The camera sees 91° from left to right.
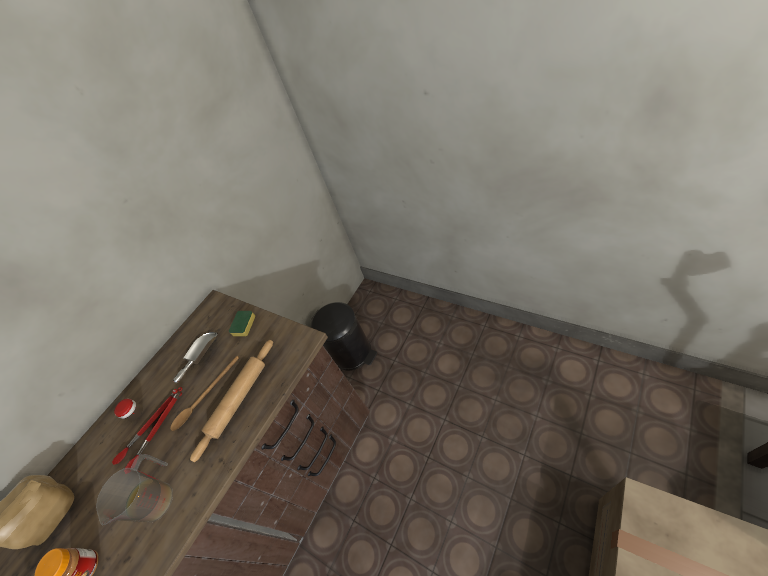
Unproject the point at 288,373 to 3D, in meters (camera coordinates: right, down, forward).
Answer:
(-0.317, 0.284, 1.246)

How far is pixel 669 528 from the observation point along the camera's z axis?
115.5 centimetres

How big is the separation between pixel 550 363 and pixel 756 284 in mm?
890

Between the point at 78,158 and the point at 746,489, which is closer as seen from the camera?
the point at 78,158

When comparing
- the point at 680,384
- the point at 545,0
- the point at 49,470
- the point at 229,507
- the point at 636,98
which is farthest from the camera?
the point at 680,384

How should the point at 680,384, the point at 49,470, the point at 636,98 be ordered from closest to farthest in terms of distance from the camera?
the point at 636,98 < the point at 49,470 < the point at 680,384

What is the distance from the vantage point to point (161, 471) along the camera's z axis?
1137 millimetres

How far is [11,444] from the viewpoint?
44.04 inches

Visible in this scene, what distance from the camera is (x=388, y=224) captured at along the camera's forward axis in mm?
2055

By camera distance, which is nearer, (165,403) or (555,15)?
(555,15)

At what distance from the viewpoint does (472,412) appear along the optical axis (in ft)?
6.287

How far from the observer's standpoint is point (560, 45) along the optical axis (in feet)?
3.427

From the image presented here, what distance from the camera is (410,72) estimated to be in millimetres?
1315

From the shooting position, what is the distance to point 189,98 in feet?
4.298

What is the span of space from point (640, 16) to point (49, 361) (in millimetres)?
1892

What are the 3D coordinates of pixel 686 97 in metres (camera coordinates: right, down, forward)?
(0.807, -0.508, 1.000)

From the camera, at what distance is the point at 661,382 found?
1.798 m

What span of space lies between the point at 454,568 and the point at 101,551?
126.4 centimetres

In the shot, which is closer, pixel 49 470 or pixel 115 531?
pixel 115 531

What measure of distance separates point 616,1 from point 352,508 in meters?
2.072

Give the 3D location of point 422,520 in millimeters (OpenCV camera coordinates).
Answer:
(172, 1041, 1679)

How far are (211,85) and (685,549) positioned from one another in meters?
2.166

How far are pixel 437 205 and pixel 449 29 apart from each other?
2.413 ft
